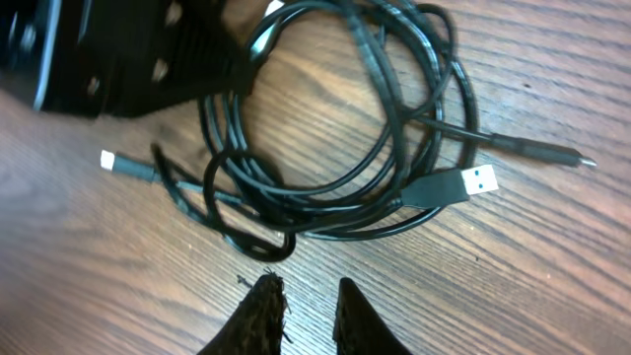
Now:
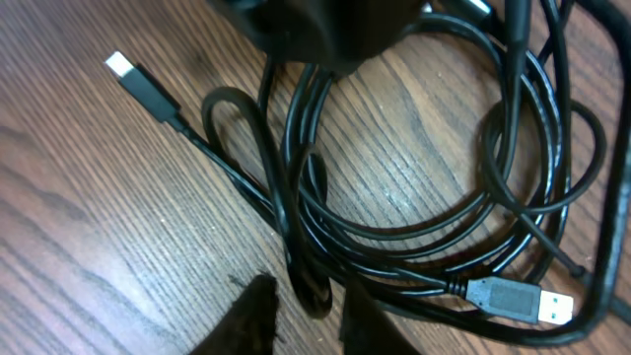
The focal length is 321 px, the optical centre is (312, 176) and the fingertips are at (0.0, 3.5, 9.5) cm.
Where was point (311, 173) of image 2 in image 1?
[260, 167]
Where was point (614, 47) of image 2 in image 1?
out of view
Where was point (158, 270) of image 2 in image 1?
[203, 282]
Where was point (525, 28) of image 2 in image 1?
out of view
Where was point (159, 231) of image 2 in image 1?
[191, 254]
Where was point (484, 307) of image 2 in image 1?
[420, 206]
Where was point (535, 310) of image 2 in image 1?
[463, 188]
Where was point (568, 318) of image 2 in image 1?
[495, 181]
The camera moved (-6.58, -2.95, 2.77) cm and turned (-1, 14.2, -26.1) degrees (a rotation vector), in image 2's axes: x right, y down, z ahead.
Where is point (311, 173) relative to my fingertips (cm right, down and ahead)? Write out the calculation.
In image 1: (260, 167)
Lens distortion: small
With the camera's turn undone = (260, 167) rotated by (1, -14.2, 26.1) degrees = (188, 118)
Shift in x = 188 − 311 = -123 px
Pixels from centre = 188 − 312 = -124 px
Depth = (focal length × move right − pixels from centre × move ahead) ÷ shift = (321 × (-6.58) − (-124) × 2.77) ÷ (-123) = (-2112.18 − (-343.48)) ÷ (-123) = -1768.7 ÷ (-123) = 14.4 cm
Right of the camera = (x − centre x) × depth ÷ focal length = (311 − 312) × 14.4 ÷ 321 = 0.0 cm
Down from the camera = (y − centre y) × depth ÷ focal length = (173 − 176) × 14.4 ÷ 321 = -0.1 cm
From the fingertips = (right, down, depth) − fingertips = (0.0, -0.1, 14.4) − (0.0, 3.5, 9.5) = (0.0, -3.6, 4.9) cm
Between the fingers? no
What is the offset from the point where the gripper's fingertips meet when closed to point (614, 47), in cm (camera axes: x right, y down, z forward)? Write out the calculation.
In image 1: out of view, so can't triangulate
Depth by eye ≈ 14.7 cm
Right of the camera ≈ 14.0 cm
Down from the camera ≈ -5.9 cm
From the fingertips = (right, down, depth) − fingertips = (14.0, -5.9, 14.7) − (0.0, 3.5, 9.5) = (14.0, -9.4, 5.2) cm
Between the fingers? no
